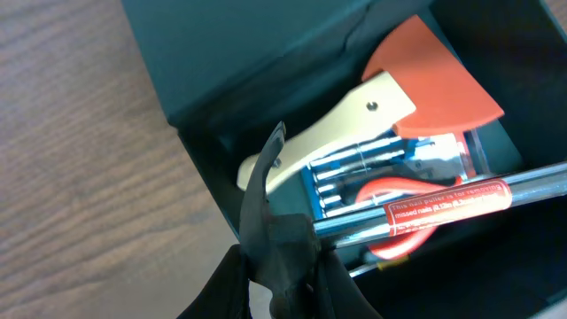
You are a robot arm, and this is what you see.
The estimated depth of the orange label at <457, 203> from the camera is 9 centimeters.
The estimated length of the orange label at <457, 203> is 4 centimeters.
